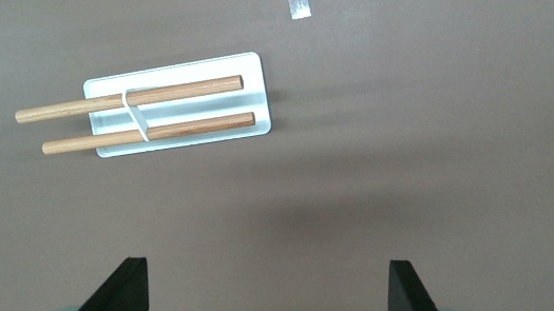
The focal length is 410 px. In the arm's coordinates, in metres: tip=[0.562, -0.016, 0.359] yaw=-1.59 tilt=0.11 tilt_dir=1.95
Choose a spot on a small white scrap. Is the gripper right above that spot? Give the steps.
Small white scrap: at (298, 2)
Spot straight below the gripper: (316, 124)
Offset right in the picture: about -0.022 m
Offset up in the picture: about 0.154 m
Picture right, in the arm's axes = (cos(yaw), sin(yaw)) = (cos(-1.59), sin(-1.59)) = (-0.019, -1.000)
Picture up, in the arm's axes = (-sin(yaw), cos(yaw)) = (1.000, -0.019)
Move = offset right * picture right + offset up * picture up = -0.022 * (-0.019, -1.000) + 0.154 * (1.000, -0.019) = (0.154, 0.019) m
Target = tip + move = (0.562, -0.016) + (0.154, 0.019) = (0.716, 0.003) m
Length of the move = sqrt(0.154^2 + 0.019^2) = 0.155 m
Lined up (within 0.02 m)? 0.155 >= 0.02, so no
